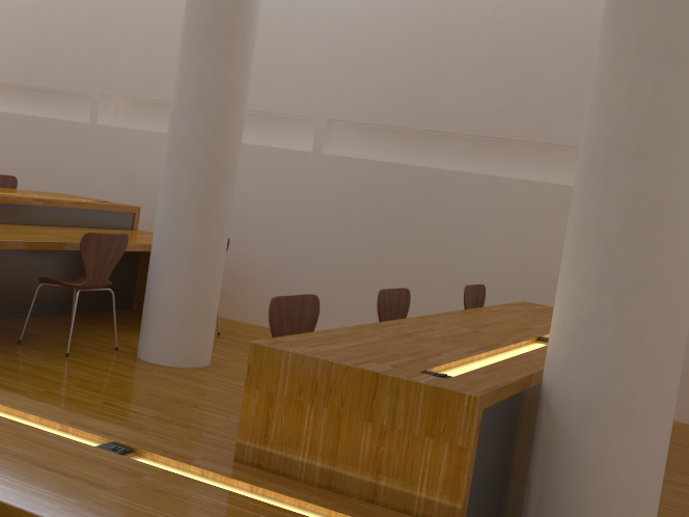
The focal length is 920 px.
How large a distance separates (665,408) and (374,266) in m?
3.95

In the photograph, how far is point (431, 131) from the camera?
21.6 ft

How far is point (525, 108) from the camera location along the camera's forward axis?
6.22 meters

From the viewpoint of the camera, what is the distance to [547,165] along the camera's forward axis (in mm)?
6369

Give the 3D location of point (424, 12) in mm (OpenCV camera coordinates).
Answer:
(574, -1751, 6538)

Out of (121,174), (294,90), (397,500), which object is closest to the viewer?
(397,500)

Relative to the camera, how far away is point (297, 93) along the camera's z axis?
7.00 m

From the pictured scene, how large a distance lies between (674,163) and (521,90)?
3.58m

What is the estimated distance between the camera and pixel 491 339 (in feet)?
12.2

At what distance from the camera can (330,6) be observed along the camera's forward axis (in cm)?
687

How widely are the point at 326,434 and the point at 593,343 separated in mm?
867

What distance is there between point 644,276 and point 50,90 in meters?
6.84

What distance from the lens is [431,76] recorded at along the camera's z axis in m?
6.52

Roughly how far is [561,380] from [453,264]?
3.54 metres

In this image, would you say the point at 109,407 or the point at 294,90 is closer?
the point at 109,407

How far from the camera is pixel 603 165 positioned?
285 cm

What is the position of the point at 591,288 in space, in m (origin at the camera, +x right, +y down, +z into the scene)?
(0.77, 0.09, 2.85)

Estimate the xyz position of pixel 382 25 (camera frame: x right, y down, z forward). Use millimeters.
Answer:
(277, -1699, 6688)

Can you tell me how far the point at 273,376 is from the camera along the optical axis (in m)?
2.85

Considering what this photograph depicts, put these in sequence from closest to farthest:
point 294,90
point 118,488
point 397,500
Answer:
point 118,488
point 397,500
point 294,90

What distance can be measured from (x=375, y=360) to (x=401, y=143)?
4179 millimetres

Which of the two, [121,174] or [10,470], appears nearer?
[10,470]
